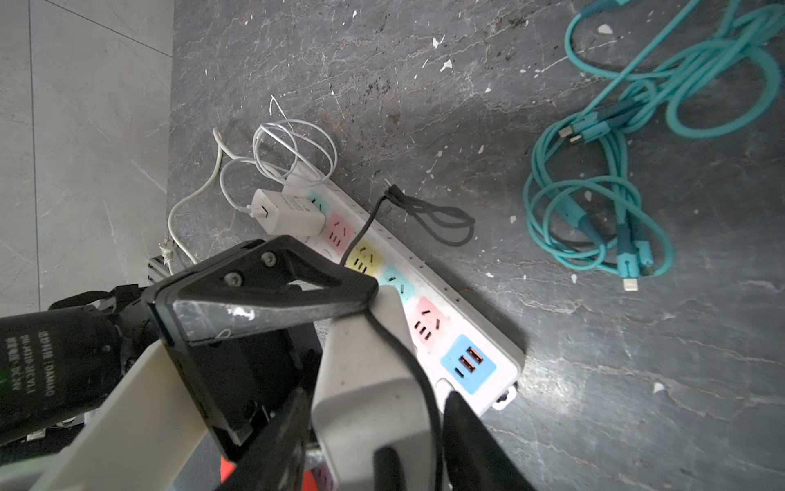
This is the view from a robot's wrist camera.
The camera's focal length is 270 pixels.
Q1. Which side of the white charger at 289,212, right or left, should a spoon go if it must sit between the white charger at 289,212 and the white power strip at 467,361 in the picture?
A1. right

Q2. To set a block down between the white power strip at 467,361 and the white charger at 289,212 in the image, which side of the white power strip at 467,361 should it go on, right or left?
A2. left

Q3. A horizontal line sweeps up the photo from the bottom edge. Which of the white charger at 289,212 or the white power strip at 467,361 does it touch first?
A3. the white power strip

